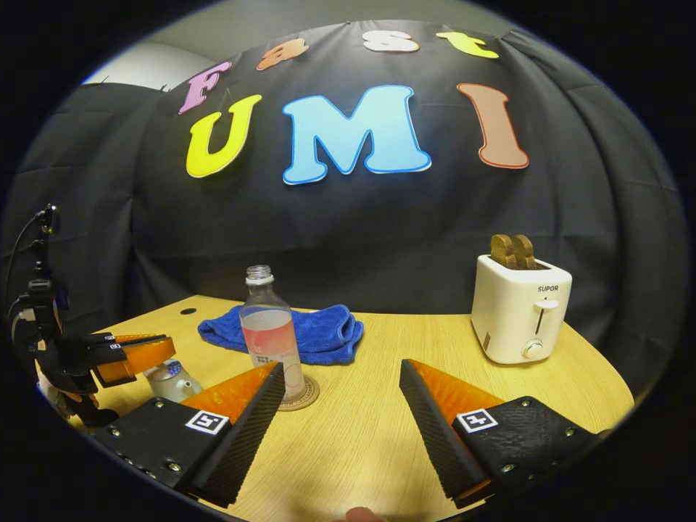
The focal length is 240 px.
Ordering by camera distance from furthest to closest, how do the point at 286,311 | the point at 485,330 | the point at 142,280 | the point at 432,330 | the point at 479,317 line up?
1. the point at 142,280
2. the point at 432,330
3. the point at 479,317
4. the point at 485,330
5. the point at 286,311

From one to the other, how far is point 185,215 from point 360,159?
655mm

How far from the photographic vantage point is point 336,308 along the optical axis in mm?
480

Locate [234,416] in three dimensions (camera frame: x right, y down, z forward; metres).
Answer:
(-0.048, 0.075, 0.068)

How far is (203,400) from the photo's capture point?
0.08 metres

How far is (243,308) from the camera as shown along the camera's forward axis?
9.14 inches

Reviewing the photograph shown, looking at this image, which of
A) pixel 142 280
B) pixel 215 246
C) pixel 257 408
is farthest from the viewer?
pixel 142 280

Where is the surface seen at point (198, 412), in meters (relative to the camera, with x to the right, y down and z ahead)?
(-0.061, 0.070, 0.059)

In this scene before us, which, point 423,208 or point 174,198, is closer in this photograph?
point 423,208

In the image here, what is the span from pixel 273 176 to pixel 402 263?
420 millimetres

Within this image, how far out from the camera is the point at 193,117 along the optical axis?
0.58m

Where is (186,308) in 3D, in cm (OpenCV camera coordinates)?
(-55.9, 18.4, 64.4)

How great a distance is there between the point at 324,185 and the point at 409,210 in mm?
212

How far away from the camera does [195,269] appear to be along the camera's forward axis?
720 millimetres

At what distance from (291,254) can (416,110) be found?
53.5 centimetres

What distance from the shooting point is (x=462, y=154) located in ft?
1.40

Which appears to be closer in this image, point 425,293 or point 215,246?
point 425,293

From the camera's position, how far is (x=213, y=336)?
41.6cm

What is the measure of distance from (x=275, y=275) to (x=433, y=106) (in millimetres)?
665

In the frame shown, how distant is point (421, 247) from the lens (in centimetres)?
50.2

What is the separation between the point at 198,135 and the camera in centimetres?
59.0

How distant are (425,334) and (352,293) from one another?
0.22m
